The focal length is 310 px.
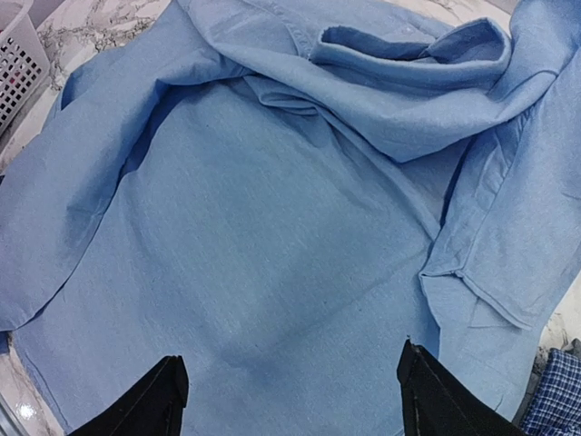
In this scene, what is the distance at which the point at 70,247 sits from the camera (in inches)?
9.00

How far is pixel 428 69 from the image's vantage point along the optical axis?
166 mm

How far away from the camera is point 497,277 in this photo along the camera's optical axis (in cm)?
16.0

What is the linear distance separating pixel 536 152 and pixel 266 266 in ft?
0.606

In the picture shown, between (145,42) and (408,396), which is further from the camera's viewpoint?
(145,42)

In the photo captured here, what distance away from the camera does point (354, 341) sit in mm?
191

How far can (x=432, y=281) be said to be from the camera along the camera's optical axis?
180 millimetres

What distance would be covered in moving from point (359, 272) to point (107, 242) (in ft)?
0.644

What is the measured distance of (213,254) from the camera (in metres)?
0.217

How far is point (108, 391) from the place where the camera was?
19.1cm

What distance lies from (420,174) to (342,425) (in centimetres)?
18.2

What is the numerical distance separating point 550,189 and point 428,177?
0.297ft

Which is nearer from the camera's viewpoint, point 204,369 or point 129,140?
point 204,369

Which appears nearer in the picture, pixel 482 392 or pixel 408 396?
pixel 408 396

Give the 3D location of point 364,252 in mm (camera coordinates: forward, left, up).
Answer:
(208, -55, -25)

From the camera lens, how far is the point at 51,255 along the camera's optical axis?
0.229 meters

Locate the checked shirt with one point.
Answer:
(556, 400)

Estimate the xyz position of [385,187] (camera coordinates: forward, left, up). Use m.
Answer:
(0.210, -0.071, 0.020)
